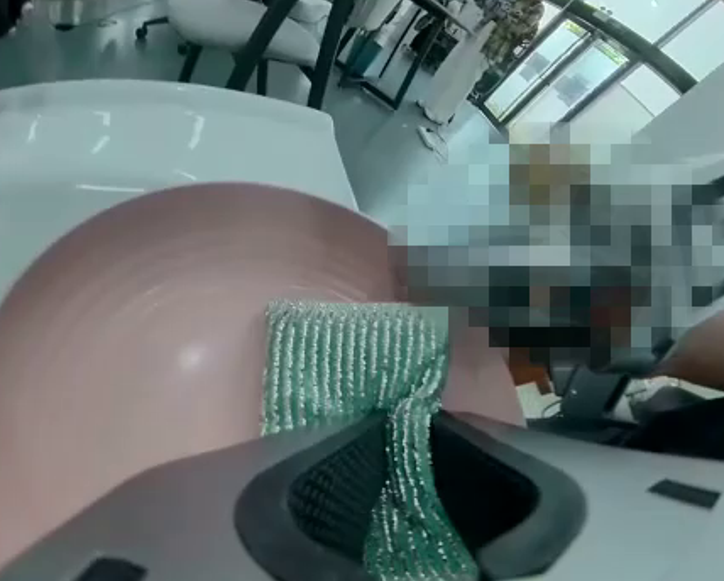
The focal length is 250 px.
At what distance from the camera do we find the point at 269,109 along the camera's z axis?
0.203 meters

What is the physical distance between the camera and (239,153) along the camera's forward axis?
0.177 m

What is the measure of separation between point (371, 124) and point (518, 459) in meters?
1.703

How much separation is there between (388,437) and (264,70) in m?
1.119

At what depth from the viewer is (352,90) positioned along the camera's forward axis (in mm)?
1470

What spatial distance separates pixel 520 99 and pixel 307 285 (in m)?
4.542

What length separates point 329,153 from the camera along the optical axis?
223 millimetres

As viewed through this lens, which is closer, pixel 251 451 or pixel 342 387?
pixel 251 451

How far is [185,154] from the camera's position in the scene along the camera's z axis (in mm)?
156

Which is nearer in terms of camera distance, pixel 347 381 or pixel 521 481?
pixel 521 481

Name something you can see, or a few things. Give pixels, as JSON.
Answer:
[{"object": "tall windows", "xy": [636, 34]}, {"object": "green mesh scrubber", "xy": [347, 359]}]

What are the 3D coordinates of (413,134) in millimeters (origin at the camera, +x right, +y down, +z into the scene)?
(329, -1083, 1566)

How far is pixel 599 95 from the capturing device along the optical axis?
193.7cm

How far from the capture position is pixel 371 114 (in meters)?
1.437

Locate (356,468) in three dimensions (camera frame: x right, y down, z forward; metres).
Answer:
(-0.004, 0.067, 0.086)

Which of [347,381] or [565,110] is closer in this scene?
[347,381]

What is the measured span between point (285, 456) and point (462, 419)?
6.9cm

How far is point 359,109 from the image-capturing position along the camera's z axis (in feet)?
4.610
